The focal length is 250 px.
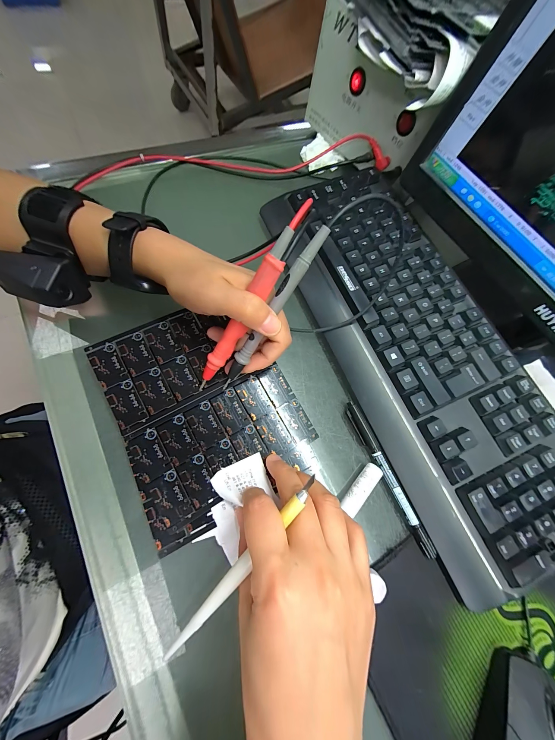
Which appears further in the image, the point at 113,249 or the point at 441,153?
the point at 441,153

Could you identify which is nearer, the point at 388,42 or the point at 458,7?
the point at 458,7

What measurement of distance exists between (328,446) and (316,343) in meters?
0.106

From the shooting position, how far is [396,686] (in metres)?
0.179

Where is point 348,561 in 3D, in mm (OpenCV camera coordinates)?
(41, 113, 145)

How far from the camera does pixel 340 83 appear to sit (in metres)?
0.306

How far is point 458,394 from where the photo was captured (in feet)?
0.748

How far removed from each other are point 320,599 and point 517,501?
193mm

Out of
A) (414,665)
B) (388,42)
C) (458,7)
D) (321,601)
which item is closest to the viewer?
(321,601)

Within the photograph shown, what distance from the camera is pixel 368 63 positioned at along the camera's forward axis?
27.5cm

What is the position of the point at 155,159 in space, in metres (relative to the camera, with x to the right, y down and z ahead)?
(-0.154, -0.263, 0.310)

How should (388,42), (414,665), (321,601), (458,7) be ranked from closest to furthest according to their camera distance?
1. (321,601)
2. (414,665)
3. (458,7)
4. (388,42)

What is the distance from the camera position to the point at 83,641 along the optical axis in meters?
0.315

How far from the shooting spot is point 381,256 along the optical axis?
0.270 m

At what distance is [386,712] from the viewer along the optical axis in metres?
0.174

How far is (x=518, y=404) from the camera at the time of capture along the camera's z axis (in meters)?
0.227

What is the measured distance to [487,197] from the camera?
0.745 ft

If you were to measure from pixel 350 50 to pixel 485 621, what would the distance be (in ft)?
1.909

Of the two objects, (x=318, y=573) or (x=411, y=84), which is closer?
(x=318, y=573)

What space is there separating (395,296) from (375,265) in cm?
4.2

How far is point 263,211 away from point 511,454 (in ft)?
1.196

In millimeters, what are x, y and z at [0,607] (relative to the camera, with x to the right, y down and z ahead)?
(-207, 177, 184)

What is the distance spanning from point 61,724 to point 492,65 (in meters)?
0.936
